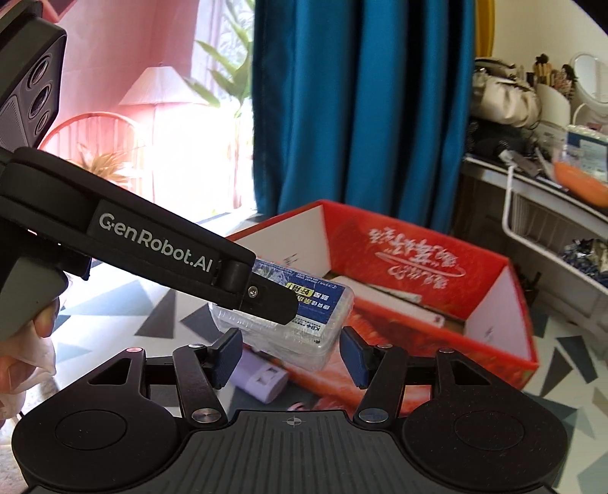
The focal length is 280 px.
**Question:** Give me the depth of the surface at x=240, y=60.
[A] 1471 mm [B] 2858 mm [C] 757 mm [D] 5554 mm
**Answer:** C

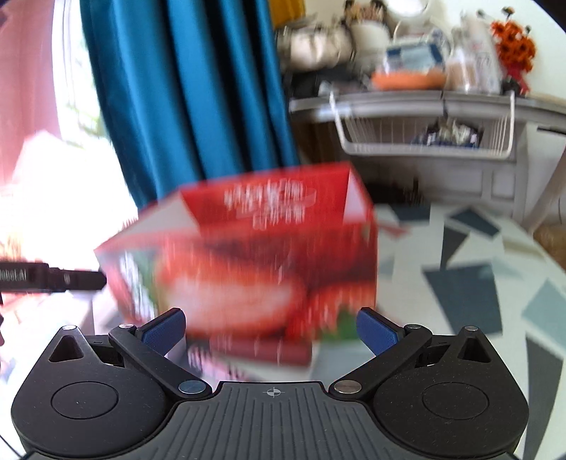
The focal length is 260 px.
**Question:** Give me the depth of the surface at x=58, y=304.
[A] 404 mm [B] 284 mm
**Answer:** A

